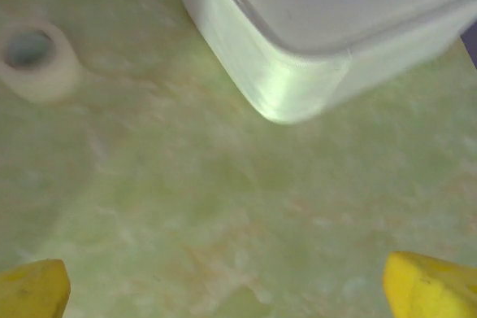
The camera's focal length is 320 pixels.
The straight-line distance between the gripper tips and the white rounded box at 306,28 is 192mm.
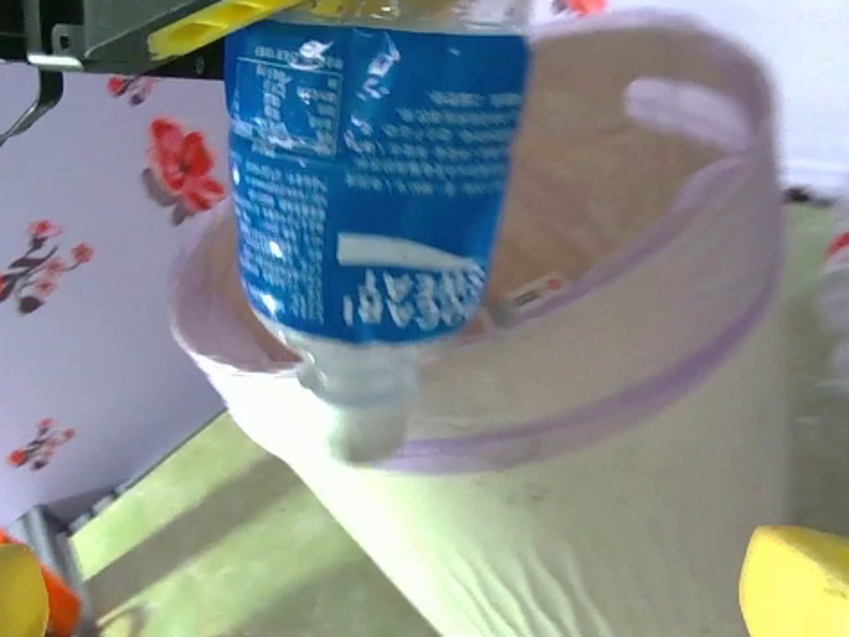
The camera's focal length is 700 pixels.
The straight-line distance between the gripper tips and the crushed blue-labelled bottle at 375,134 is 85mm.
